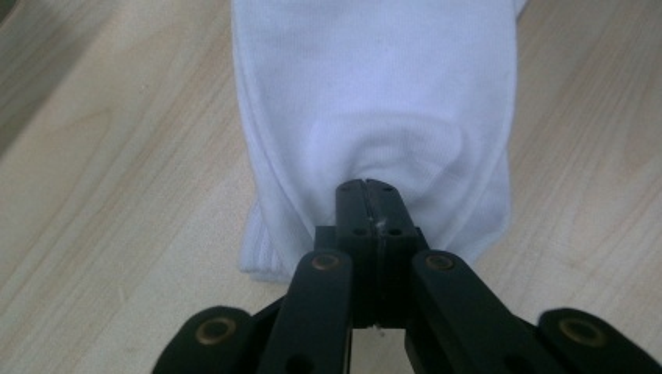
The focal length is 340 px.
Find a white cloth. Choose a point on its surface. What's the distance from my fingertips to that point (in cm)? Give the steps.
Where the fingertips would meet: at (360, 209), depth ≈ 11.4 cm
White cloth: at (375, 80), depth ≈ 11.5 cm
Forward = object depth - fingertip depth = 11.5 - 11.4 = 0.1 cm
Right of the fingertips ≈ 0.5 cm
Down from the fingertips ≈ -4.4 cm
Total distance = sqrt(forward^2 + right^2 + down^2) = sqrt(0.1^2 + 0.5^2 + (-4.4)^2) = 4.4 cm
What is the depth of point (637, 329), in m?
0.12
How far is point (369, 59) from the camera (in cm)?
11.5
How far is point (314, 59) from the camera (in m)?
0.11
